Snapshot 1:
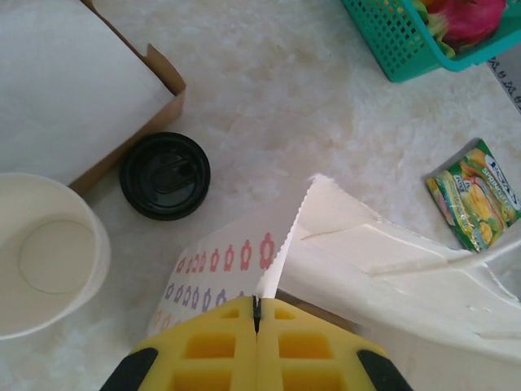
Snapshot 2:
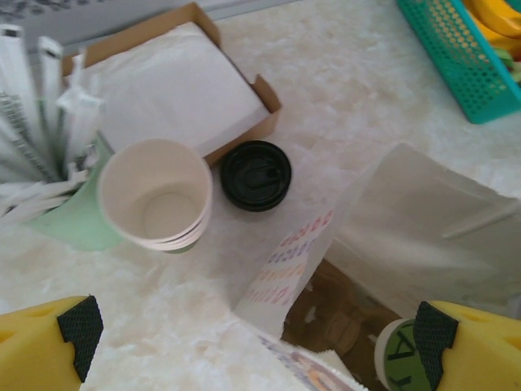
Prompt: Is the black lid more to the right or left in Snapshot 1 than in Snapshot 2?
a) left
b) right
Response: a

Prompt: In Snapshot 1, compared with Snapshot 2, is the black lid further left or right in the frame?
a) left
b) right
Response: a

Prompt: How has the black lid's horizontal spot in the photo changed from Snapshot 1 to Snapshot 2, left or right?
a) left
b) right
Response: b

